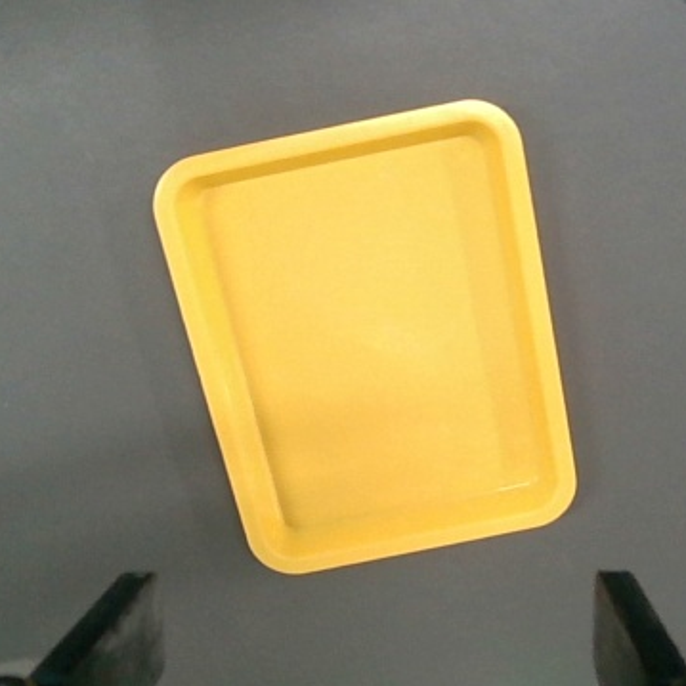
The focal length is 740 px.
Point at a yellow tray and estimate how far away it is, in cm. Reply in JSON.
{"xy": [186, 230], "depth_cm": 53.4}
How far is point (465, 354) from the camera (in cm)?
58.4
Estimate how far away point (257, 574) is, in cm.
62.6
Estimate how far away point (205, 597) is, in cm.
63.0
